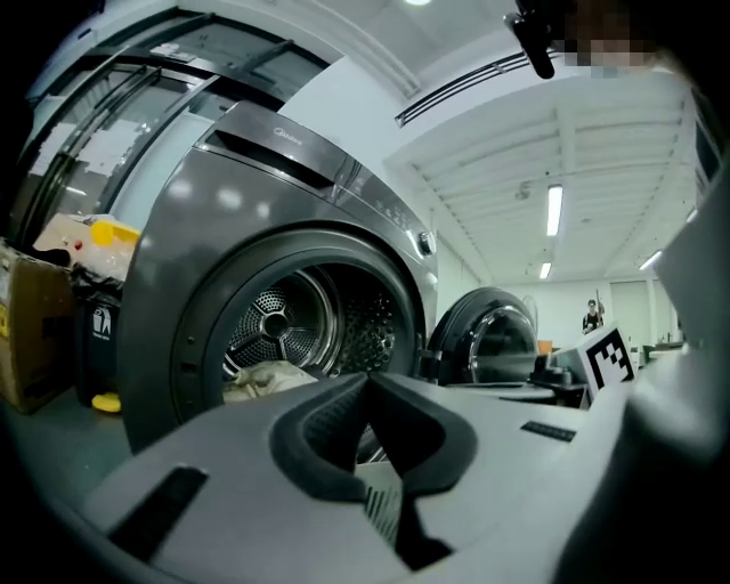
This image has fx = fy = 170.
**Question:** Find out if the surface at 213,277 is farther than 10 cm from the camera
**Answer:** yes

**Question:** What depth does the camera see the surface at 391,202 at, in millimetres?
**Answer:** 332 mm

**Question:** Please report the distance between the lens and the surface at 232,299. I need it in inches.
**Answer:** 6.2 in

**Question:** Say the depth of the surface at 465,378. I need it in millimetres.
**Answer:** 340 mm

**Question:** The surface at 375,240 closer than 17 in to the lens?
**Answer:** yes

